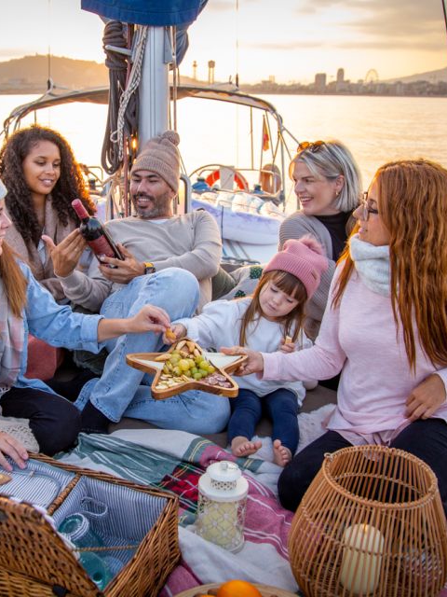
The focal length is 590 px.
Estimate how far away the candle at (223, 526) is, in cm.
166.5
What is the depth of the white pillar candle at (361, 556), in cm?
129.0
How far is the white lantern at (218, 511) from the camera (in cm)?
163.2
